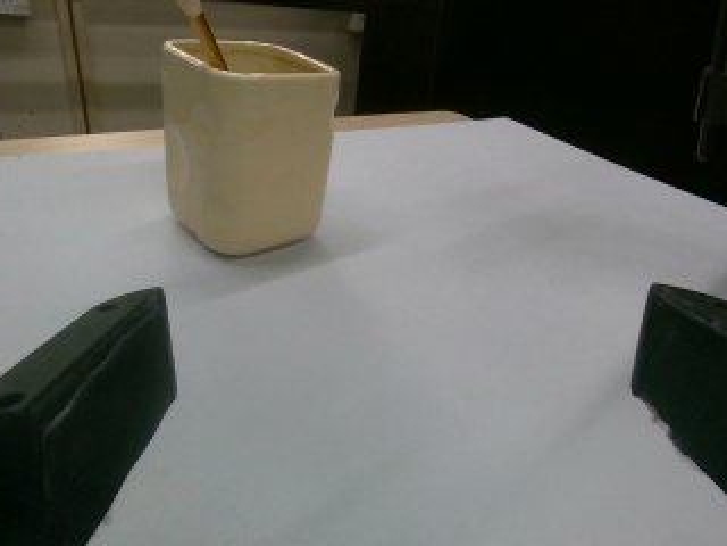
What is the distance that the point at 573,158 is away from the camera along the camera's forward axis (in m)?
0.60

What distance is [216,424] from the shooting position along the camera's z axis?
201 millimetres

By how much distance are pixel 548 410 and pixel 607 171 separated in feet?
1.40

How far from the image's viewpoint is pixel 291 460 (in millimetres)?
193

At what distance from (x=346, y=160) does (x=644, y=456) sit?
346 mm

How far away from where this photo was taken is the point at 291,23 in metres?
1.62

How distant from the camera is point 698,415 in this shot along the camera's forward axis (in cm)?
7.2

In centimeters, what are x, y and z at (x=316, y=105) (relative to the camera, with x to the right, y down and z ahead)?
(-2.6, -9.4, 27.6)

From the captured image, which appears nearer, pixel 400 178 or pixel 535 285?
pixel 535 285

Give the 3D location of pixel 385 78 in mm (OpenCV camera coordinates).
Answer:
(65, -587, 1487)

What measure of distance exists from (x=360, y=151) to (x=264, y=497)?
0.38 m

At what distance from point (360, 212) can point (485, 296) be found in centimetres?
12.2

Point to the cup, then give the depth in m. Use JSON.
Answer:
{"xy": [248, 149], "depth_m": 0.261}

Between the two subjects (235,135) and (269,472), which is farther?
(235,135)

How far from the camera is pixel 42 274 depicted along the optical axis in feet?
0.86

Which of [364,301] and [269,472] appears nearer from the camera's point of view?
[269,472]

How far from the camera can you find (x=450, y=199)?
43.6cm

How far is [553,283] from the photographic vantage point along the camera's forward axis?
1.129ft
